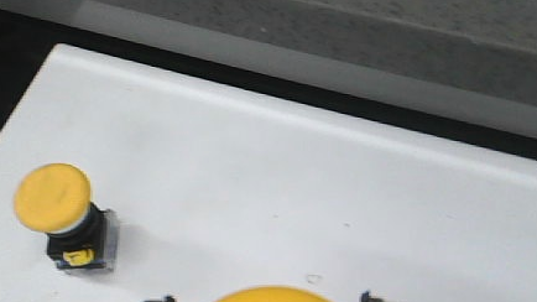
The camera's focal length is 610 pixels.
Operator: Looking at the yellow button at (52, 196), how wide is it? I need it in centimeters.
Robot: about 3.7 cm
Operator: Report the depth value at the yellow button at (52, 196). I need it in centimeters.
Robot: about 30.1 cm
